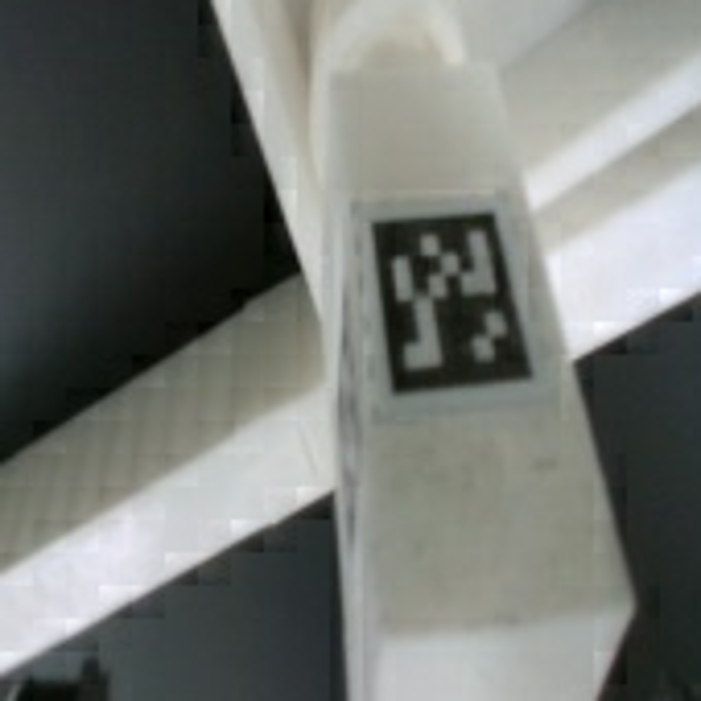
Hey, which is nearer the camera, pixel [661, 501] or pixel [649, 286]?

pixel [649, 286]

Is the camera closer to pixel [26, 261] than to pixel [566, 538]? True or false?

false

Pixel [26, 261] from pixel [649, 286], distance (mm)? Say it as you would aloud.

one hundred sixty-one millimetres

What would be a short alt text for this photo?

Pale beams with a fiducial marker

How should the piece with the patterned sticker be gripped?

Hold it by its sides and keep the sticker uncovered so it can still be read.

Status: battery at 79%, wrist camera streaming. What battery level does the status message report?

79%

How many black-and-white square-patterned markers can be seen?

There is one marker.

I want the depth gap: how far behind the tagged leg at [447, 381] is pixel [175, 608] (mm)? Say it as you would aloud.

one hundred forty-six millimetres

